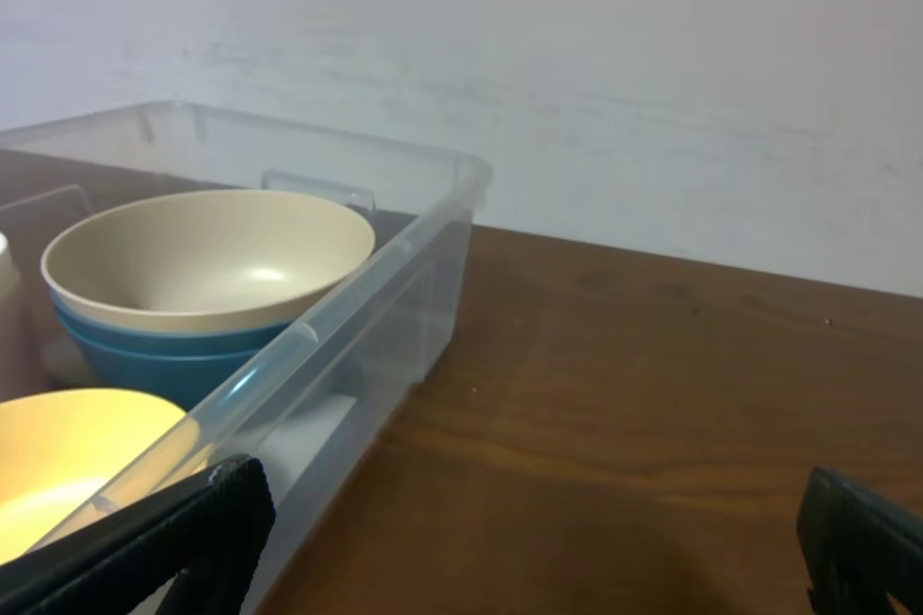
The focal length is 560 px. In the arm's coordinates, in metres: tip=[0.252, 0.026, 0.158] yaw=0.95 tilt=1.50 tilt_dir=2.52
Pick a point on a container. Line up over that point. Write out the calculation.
Container: at (385, 340)
Spot straight below the gripper: below the picture
Error right in the picture ≈ -0.070 m
Error up in the picture ≈ 0.177 m
Picture right, in the arm's axes = (cos(yaw), sin(yaw)) = (cos(0.95), sin(0.95)) = (0.582, 0.813)
Picture up, in the arm's axes = (-sin(yaw), cos(yaw)) = (-0.813, 0.582)
Move = error right × picture right + error up × picture up = -0.070 × (0.582, 0.813) + 0.177 × (-0.813, 0.582) = (-0.185, 0.046) m
Goal = tip + move = (0.252, 0.026) + (-0.185, 0.046) = (0.067, 0.072) m
Distance to move = √((-0.185)² + 0.046²) = 0.191 m
Lined up to begin with (within 0.02 m)? 0.191 ≥ 0.02, so no
